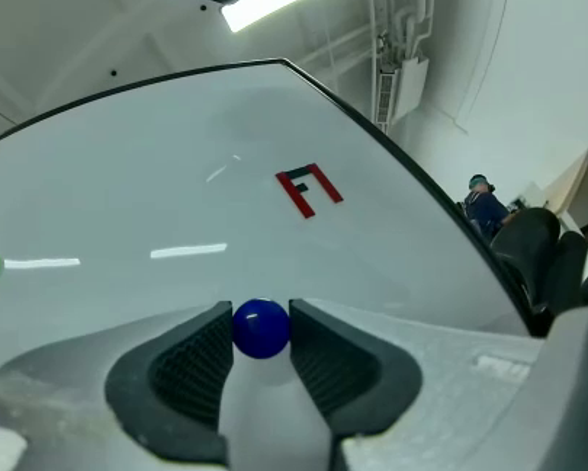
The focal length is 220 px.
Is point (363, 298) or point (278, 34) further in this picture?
point (278, 34)

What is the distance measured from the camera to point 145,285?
0.465 ft

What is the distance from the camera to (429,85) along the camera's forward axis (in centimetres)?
273.7

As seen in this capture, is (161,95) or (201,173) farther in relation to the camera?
(161,95)

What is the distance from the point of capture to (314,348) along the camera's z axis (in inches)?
3.58

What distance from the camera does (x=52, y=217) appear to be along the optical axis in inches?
5.54

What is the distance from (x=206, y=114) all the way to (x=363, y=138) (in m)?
0.21

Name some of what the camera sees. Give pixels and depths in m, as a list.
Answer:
- whiteboard [148, 192]: 0.176 m
- blue magnet [262, 332]: 0.104 m

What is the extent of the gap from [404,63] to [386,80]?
322mm

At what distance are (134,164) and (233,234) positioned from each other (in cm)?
14.0

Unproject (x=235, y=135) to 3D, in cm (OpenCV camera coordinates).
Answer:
(-6.6, -11.5, 23.0)

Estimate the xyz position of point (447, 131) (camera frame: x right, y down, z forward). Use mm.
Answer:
(2632, -1568, 3095)

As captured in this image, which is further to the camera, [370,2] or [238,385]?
[370,2]

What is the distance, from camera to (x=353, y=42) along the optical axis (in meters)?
2.16

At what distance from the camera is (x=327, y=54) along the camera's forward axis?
213.8cm

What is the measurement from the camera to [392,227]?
8.07 inches

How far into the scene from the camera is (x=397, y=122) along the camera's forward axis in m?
3.79

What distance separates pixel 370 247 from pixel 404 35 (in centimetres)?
314.9
